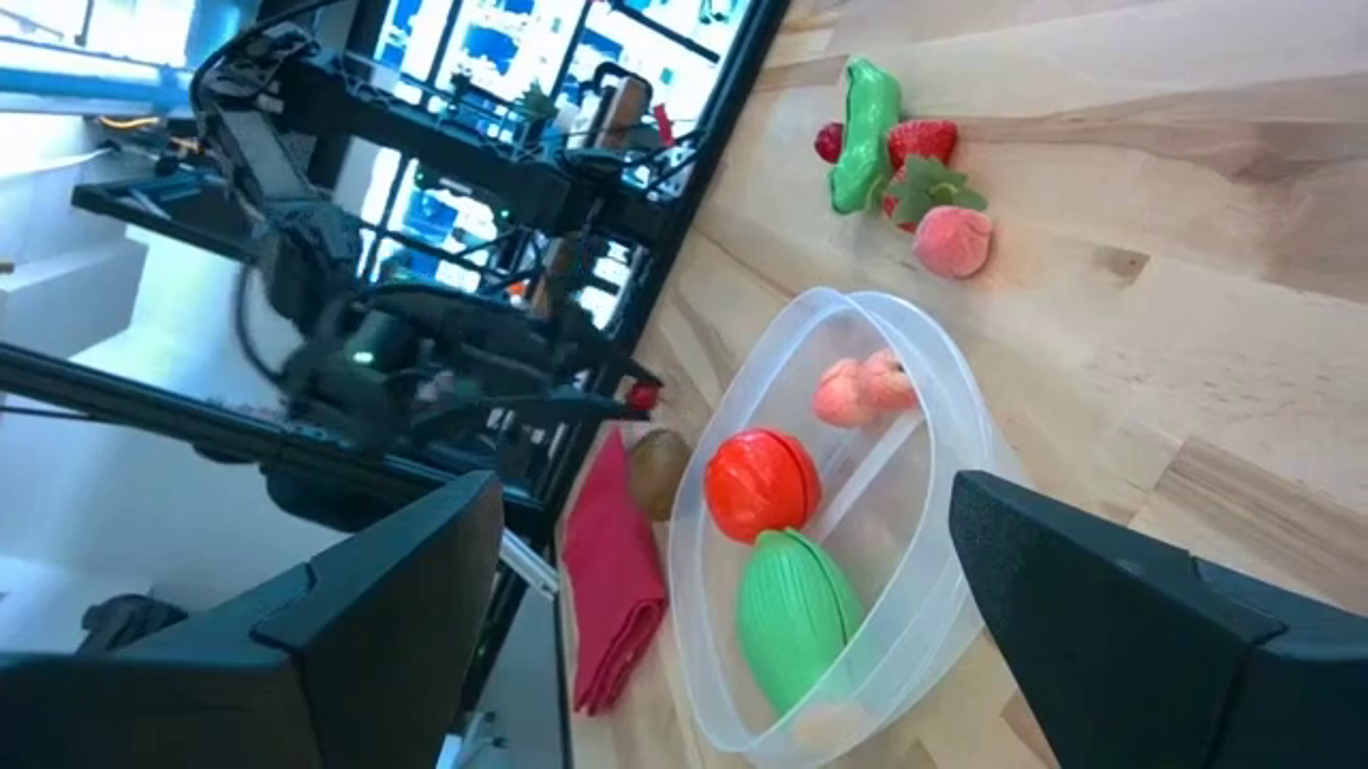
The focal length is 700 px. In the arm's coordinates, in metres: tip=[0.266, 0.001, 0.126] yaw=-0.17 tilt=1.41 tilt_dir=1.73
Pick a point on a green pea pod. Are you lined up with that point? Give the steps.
Green pea pod: pixel (862, 171)
Spot straight below the gripper: (1316, 686)
Offset right in the picture ≈ -0.029 m
Offset up in the picture ≈ 0.281 m
Picture right, in the arm's axes = (cos(yaw), sin(yaw)) = (cos(-0.17), sin(-0.17)) = (0.986, -0.169)
Picture up, in the arm's axes = (-sin(yaw), cos(yaw)) = (0.169, 0.986)
Move = offset right × picture right + offset up × picture up = -0.029 × (0.986, -0.169) + 0.281 × (0.169, 0.986) = (0.019, 0.282) m
Target = tip + move = (0.266, 0.001) + (0.019, 0.282) = (0.285, 0.283) m
Length of the move = √(0.019² + 0.282²) = 0.283 m
Lined up (within 0.02 m)? 0.283 ≥ 0.02, so no
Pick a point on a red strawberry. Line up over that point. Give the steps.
Red strawberry: pixel (920, 137)
Spot straight below the gripper: (1316, 686)
Offset right in the picture ≈ 0.004 m
Offset up in the picture ≈ 0.258 m
Picture right, in the arm's axes = (cos(yaw), sin(yaw)) = (cos(-0.17), sin(-0.17)) = (0.986, -0.169)
Picture up, in the arm's axes = (-sin(yaw), cos(yaw)) = (0.169, 0.986)
Move = offset right × picture right + offset up × picture up = 0.004 × (0.986, -0.169) + 0.258 × (0.169, 0.986) = (0.048, 0.254) m
Target = tip + move = (0.266, 0.001) + (0.048, 0.254) = (0.314, 0.255) m
Length of the move = √(0.048² + 0.254²) = 0.258 m
Lined up already (within 0.02 m)? 0.258 ≥ 0.02, so no
